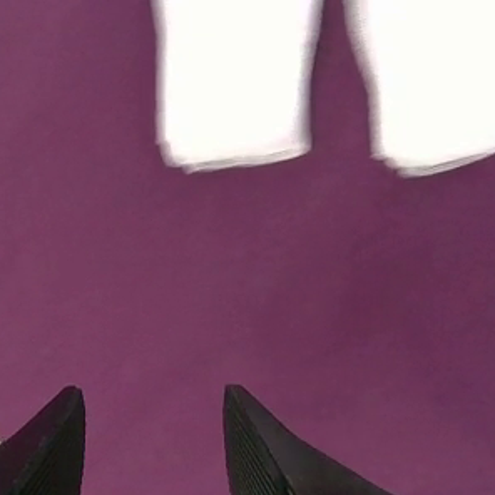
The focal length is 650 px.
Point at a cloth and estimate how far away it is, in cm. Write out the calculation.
Position in the image: (238, 0)
Edges: (159, 53), (313, 53)
Apparent size = 313 - 159 = 154 px
Actual size ~ 5.2 cm
Distance = focal length * actual size / apparent size = 650 * 5.2 / 154 = 21.9 cm
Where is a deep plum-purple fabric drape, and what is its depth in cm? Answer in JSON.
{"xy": [479, 330], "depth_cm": 22.0}
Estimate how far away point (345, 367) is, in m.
0.24
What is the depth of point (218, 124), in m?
0.22
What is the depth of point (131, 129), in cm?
24.3
